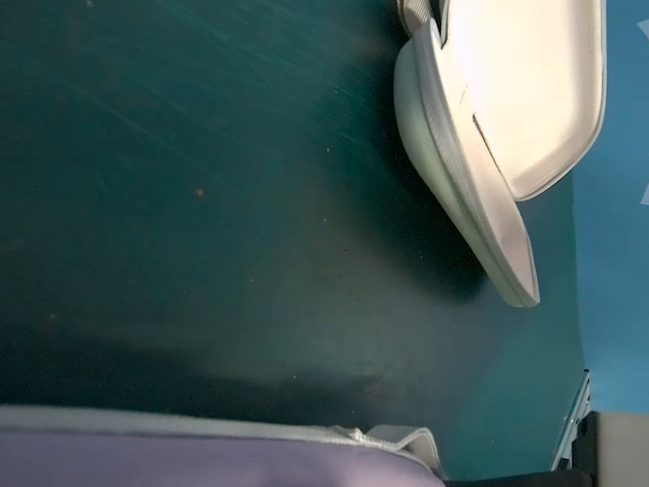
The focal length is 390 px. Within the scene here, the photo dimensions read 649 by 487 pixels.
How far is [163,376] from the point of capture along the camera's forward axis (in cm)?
9.3

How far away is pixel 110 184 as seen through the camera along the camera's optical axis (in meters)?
0.089

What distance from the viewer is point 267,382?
0.375ft

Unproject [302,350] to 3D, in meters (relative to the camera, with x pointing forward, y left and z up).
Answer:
(0.125, 0.007, -0.033)

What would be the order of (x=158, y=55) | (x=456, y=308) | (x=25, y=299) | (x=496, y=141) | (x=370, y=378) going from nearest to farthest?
(x=25, y=299) < (x=158, y=55) < (x=370, y=378) < (x=456, y=308) < (x=496, y=141)

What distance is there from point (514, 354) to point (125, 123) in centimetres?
30.2

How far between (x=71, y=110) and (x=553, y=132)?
0.992ft

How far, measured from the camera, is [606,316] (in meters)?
0.548

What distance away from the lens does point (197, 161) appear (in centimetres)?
10.3

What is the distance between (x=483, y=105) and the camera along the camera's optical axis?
231 millimetres

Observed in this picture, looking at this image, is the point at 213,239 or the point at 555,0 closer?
the point at 213,239

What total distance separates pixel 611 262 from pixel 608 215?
6.7cm

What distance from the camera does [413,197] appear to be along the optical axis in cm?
18.0

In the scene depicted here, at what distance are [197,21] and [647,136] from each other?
1.879ft

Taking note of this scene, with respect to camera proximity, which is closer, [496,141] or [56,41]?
[56,41]

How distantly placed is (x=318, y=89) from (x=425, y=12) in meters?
0.069

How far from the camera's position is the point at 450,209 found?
0.561ft

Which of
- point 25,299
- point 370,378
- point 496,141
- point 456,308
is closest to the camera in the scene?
point 25,299

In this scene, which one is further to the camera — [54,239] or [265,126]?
[265,126]

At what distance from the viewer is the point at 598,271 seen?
21.23 inches

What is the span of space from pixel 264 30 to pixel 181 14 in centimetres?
2.6

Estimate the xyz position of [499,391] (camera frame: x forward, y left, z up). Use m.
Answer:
(0.263, -0.129, -0.103)

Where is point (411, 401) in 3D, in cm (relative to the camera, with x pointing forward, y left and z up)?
(17.3, -4.1, -7.0)
